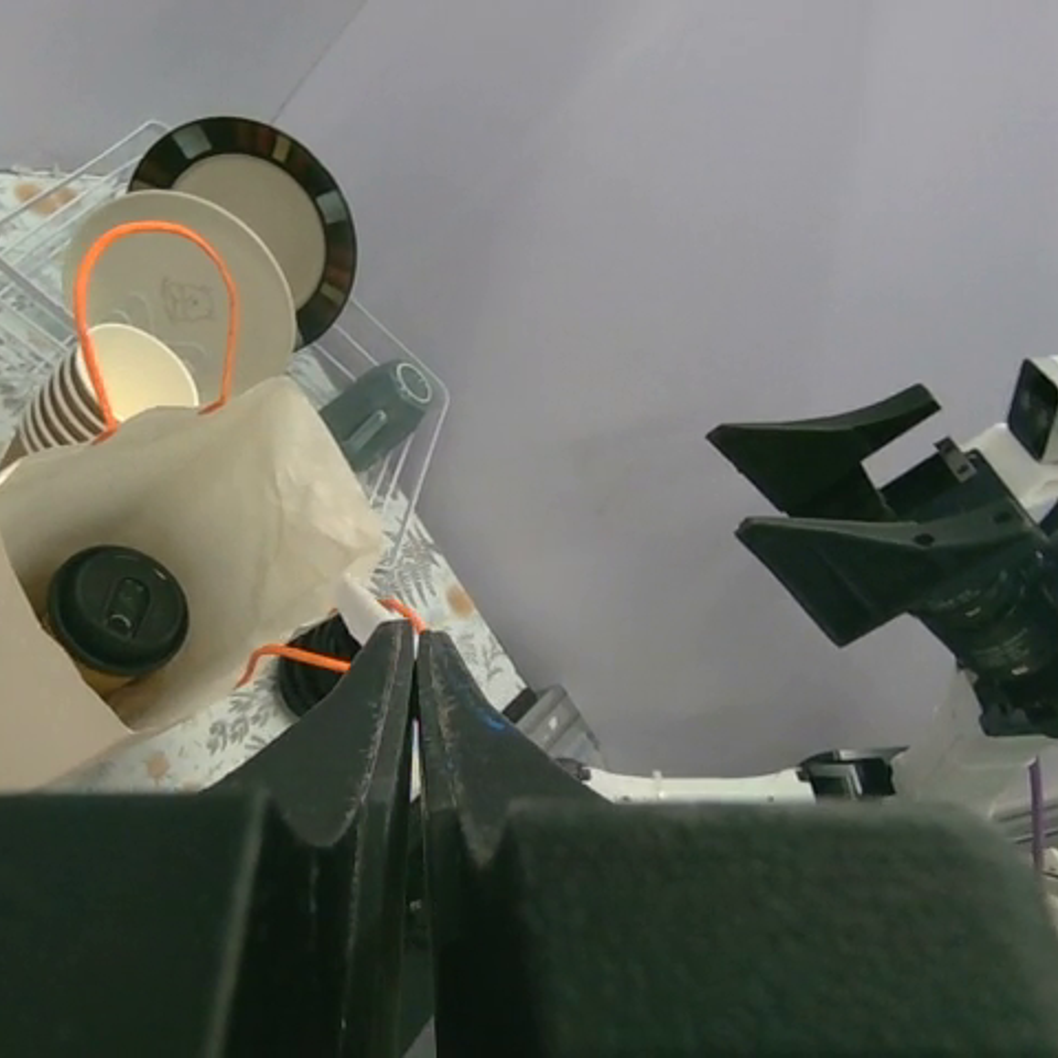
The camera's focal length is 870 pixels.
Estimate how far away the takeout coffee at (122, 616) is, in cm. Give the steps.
Real size ≈ 8.9 cm
Opposite edges: (73, 554), (162, 666)
Size in the image = √((162 - 73)² + (666 - 554)²) = 143 px
Distance from the camera = focal length · real size / size in the image = 870 · 8.9 / 143 = 54.1 cm
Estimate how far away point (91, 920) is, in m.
0.030
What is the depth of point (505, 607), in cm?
102.6
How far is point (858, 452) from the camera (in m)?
0.481
